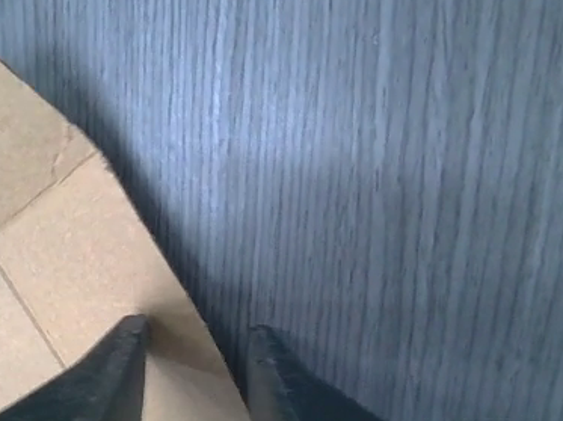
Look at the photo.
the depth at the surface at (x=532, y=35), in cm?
13.2
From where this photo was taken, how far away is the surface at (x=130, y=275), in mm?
146
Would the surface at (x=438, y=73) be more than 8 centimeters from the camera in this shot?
yes
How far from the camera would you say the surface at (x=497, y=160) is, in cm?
13.7
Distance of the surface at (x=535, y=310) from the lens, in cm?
14.1
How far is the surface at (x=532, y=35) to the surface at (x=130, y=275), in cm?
10.4
